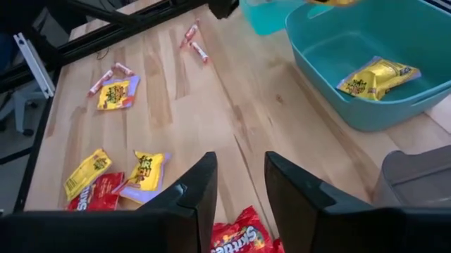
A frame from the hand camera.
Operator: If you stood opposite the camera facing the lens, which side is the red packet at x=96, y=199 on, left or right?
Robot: Right
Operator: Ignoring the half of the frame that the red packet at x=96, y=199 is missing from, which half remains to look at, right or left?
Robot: Left
